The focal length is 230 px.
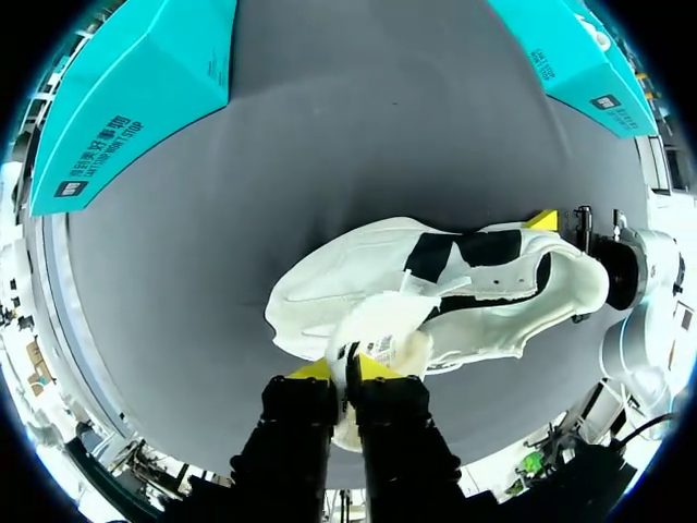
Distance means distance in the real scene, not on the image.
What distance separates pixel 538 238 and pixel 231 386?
0.36m

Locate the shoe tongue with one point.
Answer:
(383, 326)

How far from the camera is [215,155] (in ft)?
0.60

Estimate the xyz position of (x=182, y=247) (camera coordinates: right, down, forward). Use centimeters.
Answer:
(-17.8, -2.1, 20.3)

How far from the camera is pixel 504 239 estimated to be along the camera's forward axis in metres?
0.13

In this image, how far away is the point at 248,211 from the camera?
0.20 metres

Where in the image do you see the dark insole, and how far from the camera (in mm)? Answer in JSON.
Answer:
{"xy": [489, 304], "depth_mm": 174}

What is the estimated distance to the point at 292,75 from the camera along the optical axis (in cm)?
16.4

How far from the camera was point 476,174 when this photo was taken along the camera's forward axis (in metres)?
0.18

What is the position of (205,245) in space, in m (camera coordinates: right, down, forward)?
(-0.144, -0.022, 0.202)

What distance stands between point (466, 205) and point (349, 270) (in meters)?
0.13

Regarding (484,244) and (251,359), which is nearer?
(484,244)

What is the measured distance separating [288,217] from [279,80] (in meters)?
0.15

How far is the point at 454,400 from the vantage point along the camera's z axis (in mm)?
244

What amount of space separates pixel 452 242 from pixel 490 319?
8.4 centimetres

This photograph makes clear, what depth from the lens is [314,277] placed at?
16.1 cm

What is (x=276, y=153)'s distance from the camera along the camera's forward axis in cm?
18.4

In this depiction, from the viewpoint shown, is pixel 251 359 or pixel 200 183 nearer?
pixel 200 183

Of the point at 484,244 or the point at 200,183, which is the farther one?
the point at 200,183
